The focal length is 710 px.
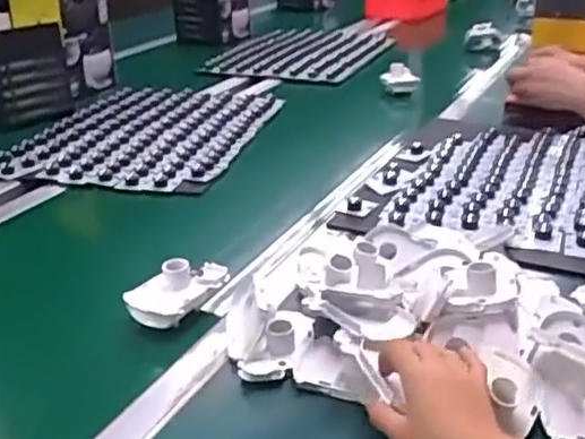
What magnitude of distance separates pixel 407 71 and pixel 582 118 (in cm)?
36.2

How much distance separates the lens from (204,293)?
728mm

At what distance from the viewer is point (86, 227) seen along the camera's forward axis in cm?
104.5

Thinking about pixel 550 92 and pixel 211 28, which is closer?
pixel 550 92

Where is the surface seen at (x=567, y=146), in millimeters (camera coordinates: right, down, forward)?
(397, -106, 1021)

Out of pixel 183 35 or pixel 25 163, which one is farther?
pixel 183 35

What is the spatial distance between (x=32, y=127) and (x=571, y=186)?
0.900 meters

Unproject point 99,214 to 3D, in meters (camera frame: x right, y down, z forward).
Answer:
(-0.279, -0.007, 1.039)

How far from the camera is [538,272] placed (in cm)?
77.1

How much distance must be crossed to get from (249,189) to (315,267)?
1.329 feet

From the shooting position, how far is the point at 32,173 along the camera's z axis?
3.482 ft

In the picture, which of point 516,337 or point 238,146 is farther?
point 238,146

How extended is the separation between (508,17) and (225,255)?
829mm

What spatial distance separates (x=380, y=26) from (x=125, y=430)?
4.333ft

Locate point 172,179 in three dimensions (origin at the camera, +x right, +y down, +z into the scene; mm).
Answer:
(-172, -58, 1030)

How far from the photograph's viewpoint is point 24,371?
1012 mm

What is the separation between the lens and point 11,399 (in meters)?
1.024

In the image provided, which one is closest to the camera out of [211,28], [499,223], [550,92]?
[499,223]

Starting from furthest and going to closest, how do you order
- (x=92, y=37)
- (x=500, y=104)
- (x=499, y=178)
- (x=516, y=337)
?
1. (x=92, y=37)
2. (x=500, y=104)
3. (x=499, y=178)
4. (x=516, y=337)

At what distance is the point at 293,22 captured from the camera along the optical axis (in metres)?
2.109

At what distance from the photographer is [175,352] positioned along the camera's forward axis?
1.078 m

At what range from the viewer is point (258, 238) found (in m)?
1.045

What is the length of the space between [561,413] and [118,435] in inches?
14.02
